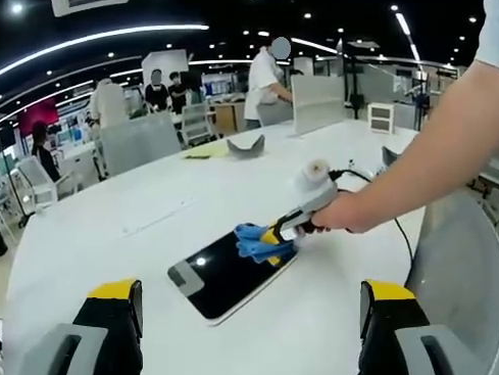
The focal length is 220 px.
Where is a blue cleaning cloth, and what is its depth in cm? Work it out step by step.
Pixel: (250, 246)
Opposite edges: (237, 244), (293, 244)
Size in the image = 293 − 237 = 56 px
Actual size ≈ 11.7 cm
Depth = focal length × actual size ÷ size in the image = 220 × 11.7 ÷ 56 = 46.0 cm
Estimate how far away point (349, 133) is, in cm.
126.2
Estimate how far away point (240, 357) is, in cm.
23.6
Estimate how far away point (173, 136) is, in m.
1.26
